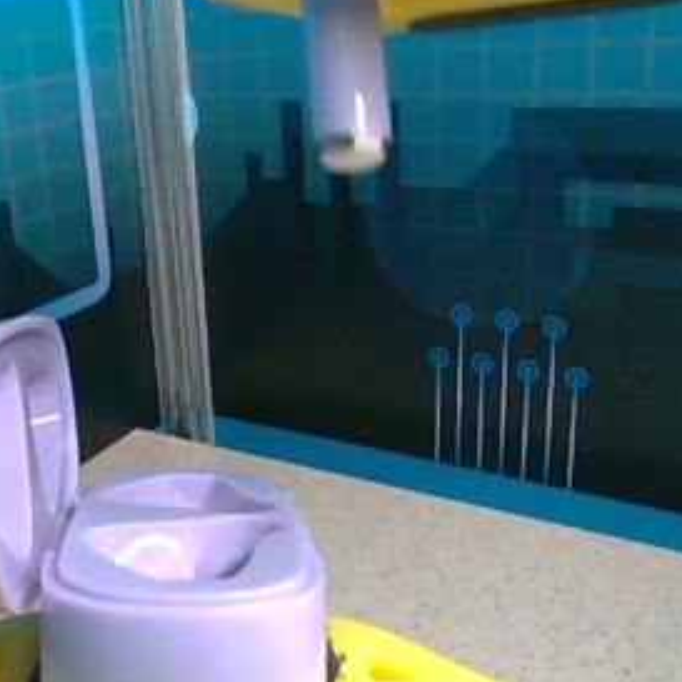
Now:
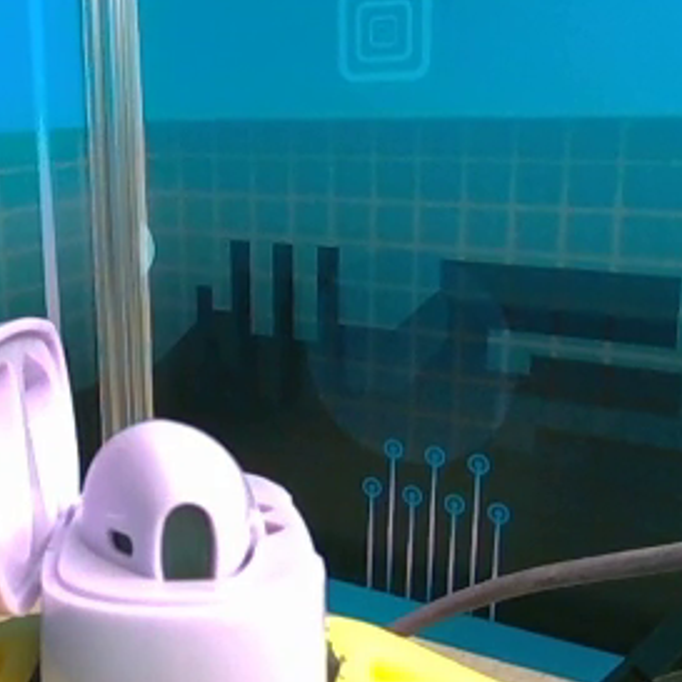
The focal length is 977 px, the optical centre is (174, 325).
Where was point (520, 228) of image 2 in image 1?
[602, 66]
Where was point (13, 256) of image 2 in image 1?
[51, 128]
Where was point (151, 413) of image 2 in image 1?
[201, 292]
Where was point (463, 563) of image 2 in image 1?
[538, 432]
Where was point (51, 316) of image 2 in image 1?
[93, 192]
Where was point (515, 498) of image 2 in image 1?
[595, 361]
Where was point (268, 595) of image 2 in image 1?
on the gripper
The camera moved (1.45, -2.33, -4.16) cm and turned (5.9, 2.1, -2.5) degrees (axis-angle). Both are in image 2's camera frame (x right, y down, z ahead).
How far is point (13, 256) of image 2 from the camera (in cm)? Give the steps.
Same point in image 1: (51, 128)
Lens distortion: small
Without the rotation = (51, 128) rotated by (-5.9, -2.1, 2.5) degrees = (23, 224)
Parallax in y = 224 - 256 = -32 px
Pixels from centre = 224 - 325 = -101 px
Depth = (focal length * move down - pixels from centre * move ahead) / parallax = (977 * (-2.33) - (-101) * (-4.16)) / (-32) = (-2276.41 - 420.16) / (-32) = -2696.57 / (-32) = 84.3 cm
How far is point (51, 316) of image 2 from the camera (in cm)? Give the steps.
Same point in image 1: (93, 192)
Lens distortion: small
Without the rotation = (93, 192) rotated by (-5.9, -2.1, 2.5) degrees = (61, 289)
Parallax in y = 289 - 316 = -27 px
Pixels from centre = 289 - 325 = -36 px
Depth = (focal length * move down - pixels from centre * move ahead) / parallax = (977 * (-2.33) - (-36) * (-4.16)) / (-27) = (-2276.41 - 149.76) / (-27) = -2426.17 / (-27) = 89.9 cm
